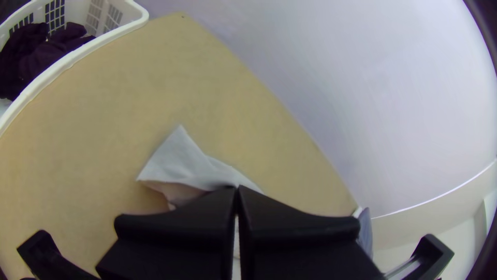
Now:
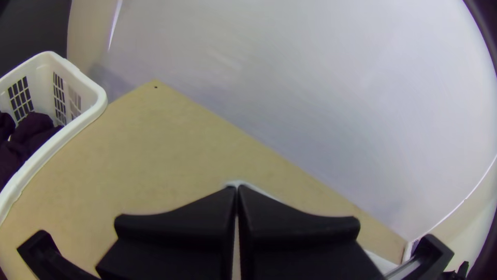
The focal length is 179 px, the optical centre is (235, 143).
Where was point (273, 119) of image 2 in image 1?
[262, 60]
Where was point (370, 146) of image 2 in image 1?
[336, 102]
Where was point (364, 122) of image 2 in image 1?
[333, 81]
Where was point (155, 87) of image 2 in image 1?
[182, 17]
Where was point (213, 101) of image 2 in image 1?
[220, 37]
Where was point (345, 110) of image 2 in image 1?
[320, 67]
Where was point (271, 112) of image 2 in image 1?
[262, 54]
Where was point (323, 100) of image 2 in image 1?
[304, 55]
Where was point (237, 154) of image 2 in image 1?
[231, 70]
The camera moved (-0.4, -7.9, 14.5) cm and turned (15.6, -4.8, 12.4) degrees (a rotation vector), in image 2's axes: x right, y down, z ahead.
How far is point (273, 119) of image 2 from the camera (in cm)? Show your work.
Same point in image 1: (262, 60)
Lens distortion: too large to triangulate
Estimated depth ~ 46.0 cm
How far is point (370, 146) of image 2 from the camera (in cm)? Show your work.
Same point in image 1: (336, 102)
Lens distortion: too large to triangulate
Estimated depth ~ 39.9 cm
